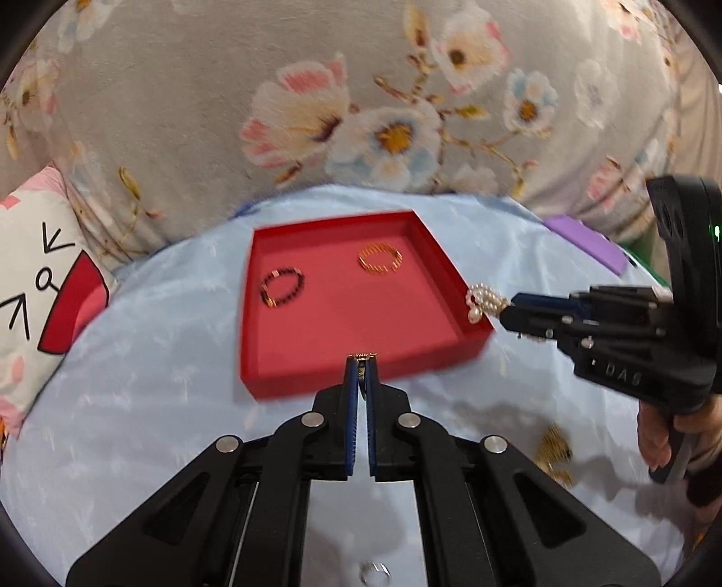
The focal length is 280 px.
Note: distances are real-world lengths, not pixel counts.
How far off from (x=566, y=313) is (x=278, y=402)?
246mm

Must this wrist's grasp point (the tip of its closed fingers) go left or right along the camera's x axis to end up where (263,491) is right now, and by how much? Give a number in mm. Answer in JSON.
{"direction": "left", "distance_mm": 22}

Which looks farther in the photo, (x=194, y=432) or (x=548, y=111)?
(x=548, y=111)

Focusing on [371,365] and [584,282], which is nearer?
[371,365]

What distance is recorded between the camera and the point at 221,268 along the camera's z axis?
0.391m

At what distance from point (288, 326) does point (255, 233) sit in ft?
0.498

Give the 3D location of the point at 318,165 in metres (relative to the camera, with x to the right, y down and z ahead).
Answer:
(-0.073, -0.221, 0.442)

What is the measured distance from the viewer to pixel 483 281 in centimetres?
38.0

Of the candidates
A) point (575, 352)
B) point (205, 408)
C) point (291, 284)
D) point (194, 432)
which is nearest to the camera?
point (575, 352)

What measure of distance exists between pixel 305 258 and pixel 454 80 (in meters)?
0.403

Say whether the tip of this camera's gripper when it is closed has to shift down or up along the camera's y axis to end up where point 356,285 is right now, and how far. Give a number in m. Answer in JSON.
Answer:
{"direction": "up", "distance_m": 0.045}

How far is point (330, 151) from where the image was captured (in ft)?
1.399

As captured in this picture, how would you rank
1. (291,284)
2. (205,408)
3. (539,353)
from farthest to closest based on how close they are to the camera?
1. (291,284)
2. (539,353)
3. (205,408)

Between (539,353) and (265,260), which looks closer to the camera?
(539,353)

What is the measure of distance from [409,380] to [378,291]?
0.129 m

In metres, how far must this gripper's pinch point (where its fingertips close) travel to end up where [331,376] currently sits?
0.108

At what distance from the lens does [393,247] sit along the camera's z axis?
40.7cm

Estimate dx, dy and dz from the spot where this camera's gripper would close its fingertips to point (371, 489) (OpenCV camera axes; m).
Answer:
(0.008, 0.120, 0.049)

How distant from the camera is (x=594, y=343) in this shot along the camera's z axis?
3.81 inches

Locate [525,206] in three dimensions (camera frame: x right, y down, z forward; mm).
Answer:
(399, -211, 567)

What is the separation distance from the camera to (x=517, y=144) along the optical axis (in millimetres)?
476

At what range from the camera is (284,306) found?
0.332 m

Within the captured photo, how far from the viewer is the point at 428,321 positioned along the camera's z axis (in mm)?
319

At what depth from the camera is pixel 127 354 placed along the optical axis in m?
0.264

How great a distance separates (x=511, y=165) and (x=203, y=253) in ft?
2.142

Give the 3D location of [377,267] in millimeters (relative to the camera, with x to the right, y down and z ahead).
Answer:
(22, -35, 380)

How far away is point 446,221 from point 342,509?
0.451 m
